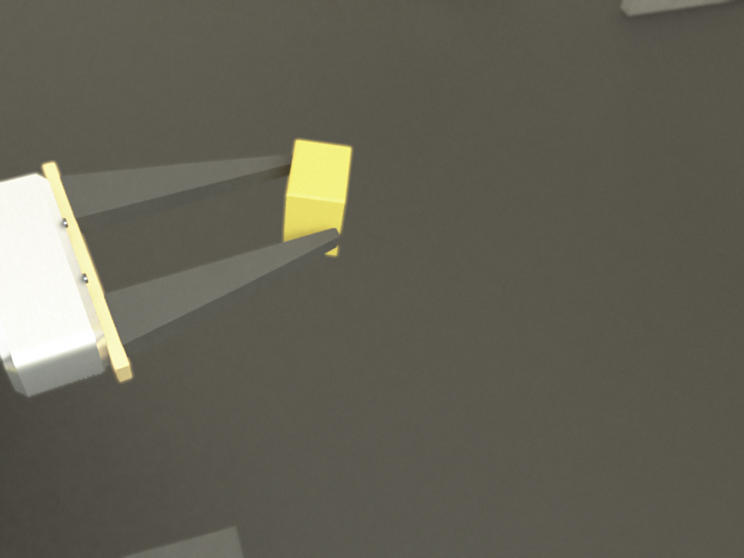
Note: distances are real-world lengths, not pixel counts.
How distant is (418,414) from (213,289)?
131.7cm

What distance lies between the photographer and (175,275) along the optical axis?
388 mm

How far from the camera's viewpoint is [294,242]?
40.9 cm

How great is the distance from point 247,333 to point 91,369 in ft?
4.700

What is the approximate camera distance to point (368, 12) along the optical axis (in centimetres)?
273.5

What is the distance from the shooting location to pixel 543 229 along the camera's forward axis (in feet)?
6.731

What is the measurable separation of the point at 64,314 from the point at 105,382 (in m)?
1.408

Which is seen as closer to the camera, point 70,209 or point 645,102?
point 70,209

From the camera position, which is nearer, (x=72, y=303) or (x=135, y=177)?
(x=72, y=303)

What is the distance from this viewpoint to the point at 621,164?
2237 mm

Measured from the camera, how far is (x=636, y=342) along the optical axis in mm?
1815

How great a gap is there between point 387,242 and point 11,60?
1.319 metres

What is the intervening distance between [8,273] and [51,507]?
50.30 inches

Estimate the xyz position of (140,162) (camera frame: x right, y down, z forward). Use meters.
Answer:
(-0.602, -0.303, 2.167)

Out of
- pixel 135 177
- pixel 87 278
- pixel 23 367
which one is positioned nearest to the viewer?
pixel 23 367

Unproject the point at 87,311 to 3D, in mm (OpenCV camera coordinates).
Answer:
(-123, 14, 359)

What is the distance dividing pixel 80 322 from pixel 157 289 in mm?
40

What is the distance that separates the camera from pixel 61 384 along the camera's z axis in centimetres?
36.5

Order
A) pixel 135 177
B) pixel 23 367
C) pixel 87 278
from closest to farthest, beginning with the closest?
pixel 23 367 < pixel 87 278 < pixel 135 177

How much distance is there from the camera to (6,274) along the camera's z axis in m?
0.364

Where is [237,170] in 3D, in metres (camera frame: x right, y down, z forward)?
(-0.070, -0.056, 0.432)

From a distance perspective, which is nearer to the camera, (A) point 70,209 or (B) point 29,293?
(B) point 29,293

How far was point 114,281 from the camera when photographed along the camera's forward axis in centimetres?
187.8
